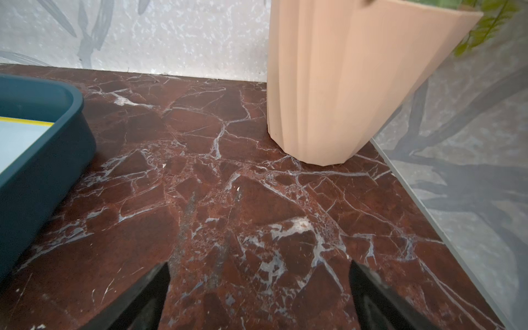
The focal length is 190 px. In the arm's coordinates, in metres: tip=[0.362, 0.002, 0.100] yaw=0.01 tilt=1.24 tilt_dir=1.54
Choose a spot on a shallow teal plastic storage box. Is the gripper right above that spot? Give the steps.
Shallow teal plastic storage box: pixel (37, 180)
Spot straight below the gripper: (246, 308)
Error right in the picture ≈ -0.184 m
Error up in the picture ≈ 0.070 m
Picture right, in the arm's axes = (cos(yaw), sin(yaw)) = (cos(0.01), sin(0.01)) = (1.000, 0.010)
Picture up, in the arm's axes = (-sin(yaw), cos(yaw)) = (-0.010, 1.000)
Move = error right * picture right + error up * picture up = -0.184 * (1.000, 0.010) + 0.070 * (-0.010, 1.000) = (-0.185, 0.068) m
Target = tip + move = (0.362, 0.002) + (-0.185, 0.068) = (0.177, 0.070) m
Length of the move = sqrt((-0.185)^2 + 0.068^2) = 0.197 m
Lined up (within 0.02 m)? 0.197 >= 0.02, so no
